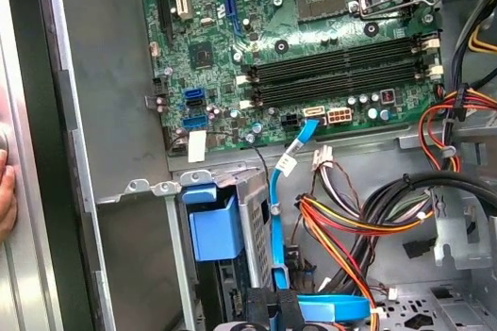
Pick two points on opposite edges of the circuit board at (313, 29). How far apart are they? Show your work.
Actual span ~ 24.3 cm
Edge pixels: (150, 43), (434, 20)
Span in the image = sqrt((434 - 150)**2 + (43 - 20)**2) = 285 px
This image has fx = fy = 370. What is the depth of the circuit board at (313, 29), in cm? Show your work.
Depth = focal length * actual span / span in the image = 370 * 24.3 / 285 = 31.5 cm
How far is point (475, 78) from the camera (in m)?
0.301
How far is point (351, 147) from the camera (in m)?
0.325
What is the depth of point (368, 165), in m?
0.324
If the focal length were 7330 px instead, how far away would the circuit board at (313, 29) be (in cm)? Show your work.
Depth = focal length * actual span / span in the image = 7330 * 24.3 / 285 = 625.0 cm
